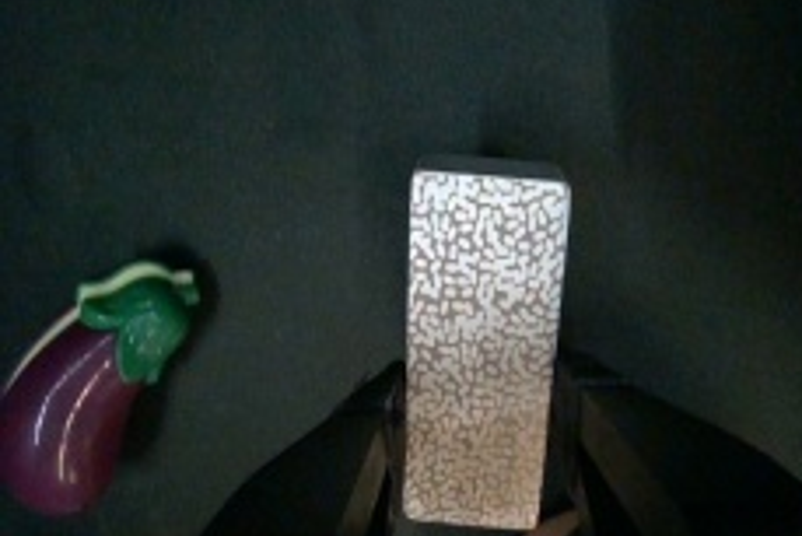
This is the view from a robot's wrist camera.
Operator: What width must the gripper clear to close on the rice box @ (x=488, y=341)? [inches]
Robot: I'd put it at 1.4 in.
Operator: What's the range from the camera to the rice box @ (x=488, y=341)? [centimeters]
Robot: 13.3 cm or so.
